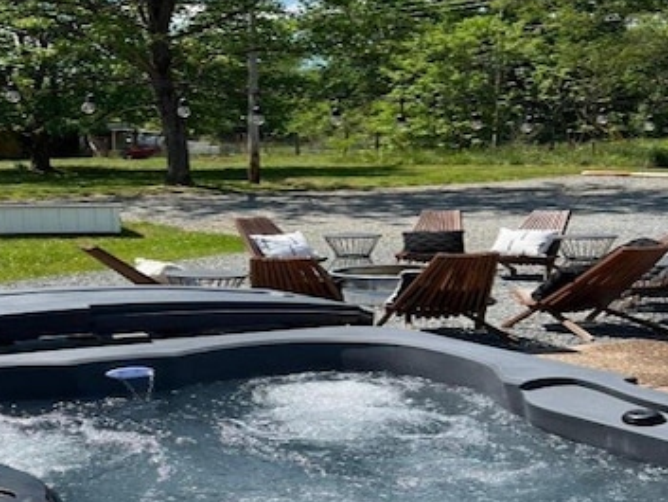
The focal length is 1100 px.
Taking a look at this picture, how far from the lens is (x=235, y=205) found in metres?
19.0

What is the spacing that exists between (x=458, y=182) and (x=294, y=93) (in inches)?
242

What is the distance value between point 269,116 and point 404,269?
23103 mm

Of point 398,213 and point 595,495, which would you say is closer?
point 595,495

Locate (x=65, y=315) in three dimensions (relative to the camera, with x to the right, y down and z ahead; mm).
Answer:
(-1242, 296, 5018)

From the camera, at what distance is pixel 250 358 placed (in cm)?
515

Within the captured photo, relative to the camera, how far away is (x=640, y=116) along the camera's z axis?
38.9m

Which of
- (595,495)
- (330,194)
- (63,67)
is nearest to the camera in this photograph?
(595,495)

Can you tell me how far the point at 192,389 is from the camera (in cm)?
496

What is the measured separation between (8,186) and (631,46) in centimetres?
1678

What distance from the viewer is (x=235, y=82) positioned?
25884 mm

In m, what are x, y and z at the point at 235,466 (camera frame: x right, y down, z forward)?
(-0.39, 0.86, 4.33)

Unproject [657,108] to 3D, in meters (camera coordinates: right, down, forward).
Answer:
(10.89, -4.77, 38.87)

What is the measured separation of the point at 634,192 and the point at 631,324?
45.0ft

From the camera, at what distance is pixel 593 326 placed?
8.49 m

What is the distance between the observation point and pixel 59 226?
14376 millimetres

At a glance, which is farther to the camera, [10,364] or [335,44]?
[335,44]

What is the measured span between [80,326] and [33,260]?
7296 mm

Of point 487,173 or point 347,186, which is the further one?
point 487,173

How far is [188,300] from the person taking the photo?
537 cm

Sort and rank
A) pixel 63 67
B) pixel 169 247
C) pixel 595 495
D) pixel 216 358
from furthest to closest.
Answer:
pixel 63 67
pixel 169 247
pixel 216 358
pixel 595 495

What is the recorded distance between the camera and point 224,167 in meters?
32.9

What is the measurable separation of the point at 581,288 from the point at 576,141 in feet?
102
